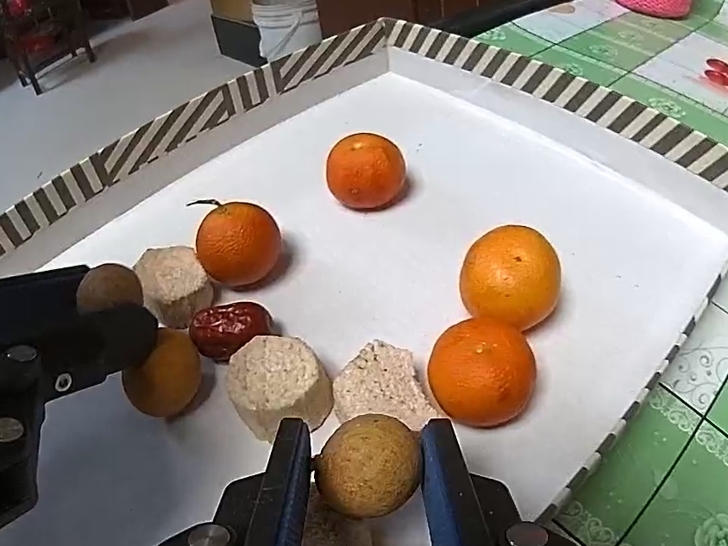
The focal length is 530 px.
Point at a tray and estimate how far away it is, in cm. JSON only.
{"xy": [645, 208], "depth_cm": 20.1}
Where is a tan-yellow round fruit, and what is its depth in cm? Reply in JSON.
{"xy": [367, 469], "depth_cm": 11.0}
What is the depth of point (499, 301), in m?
0.153
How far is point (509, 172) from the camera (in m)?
0.225
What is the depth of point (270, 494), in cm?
9.3
